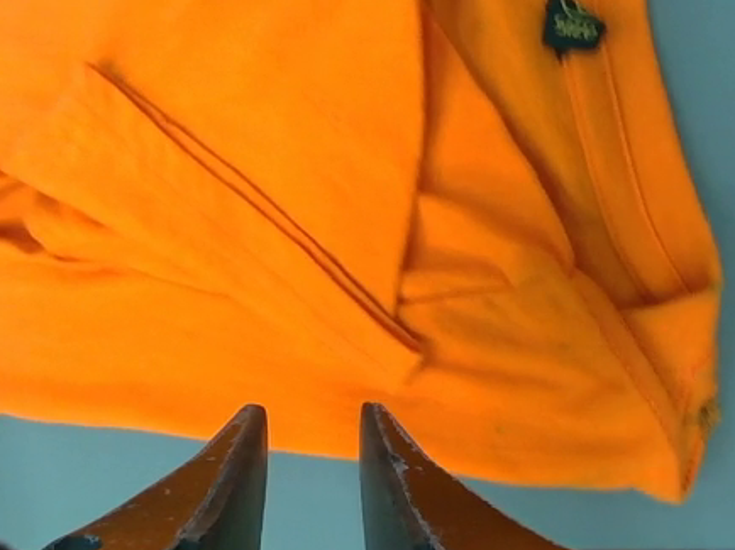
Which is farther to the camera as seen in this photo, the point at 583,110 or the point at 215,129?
the point at 215,129

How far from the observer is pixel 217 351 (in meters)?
0.254

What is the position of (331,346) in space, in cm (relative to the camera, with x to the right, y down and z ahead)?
(-1.3, 2.4, 22.5)

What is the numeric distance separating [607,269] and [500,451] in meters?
0.064

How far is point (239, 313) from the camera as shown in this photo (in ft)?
0.805

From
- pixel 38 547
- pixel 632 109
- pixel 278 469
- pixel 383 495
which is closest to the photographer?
pixel 383 495

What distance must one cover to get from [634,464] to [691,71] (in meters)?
0.105

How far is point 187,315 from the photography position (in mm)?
259

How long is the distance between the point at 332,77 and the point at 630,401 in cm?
12.8

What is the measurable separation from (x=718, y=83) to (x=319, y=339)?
5.35 inches

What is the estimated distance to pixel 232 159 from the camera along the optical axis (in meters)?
0.231

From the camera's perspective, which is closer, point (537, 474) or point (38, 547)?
point (537, 474)

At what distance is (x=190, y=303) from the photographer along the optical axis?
257mm

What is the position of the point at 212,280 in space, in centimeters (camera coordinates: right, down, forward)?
(-5.7, 0.2, 24.4)

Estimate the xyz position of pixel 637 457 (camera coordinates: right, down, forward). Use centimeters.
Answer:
(7.5, 5.1, 18.5)

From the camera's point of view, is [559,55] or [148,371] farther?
[148,371]

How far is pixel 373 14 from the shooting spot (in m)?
0.198

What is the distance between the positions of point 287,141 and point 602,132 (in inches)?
3.80

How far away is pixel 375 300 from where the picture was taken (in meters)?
0.211

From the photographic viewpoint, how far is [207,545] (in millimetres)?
70

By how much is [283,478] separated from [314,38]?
16.0cm

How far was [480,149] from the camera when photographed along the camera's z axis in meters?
0.194

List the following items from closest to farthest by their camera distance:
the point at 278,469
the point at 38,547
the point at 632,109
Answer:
the point at 632,109 → the point at 278,469 → the point at 38,547
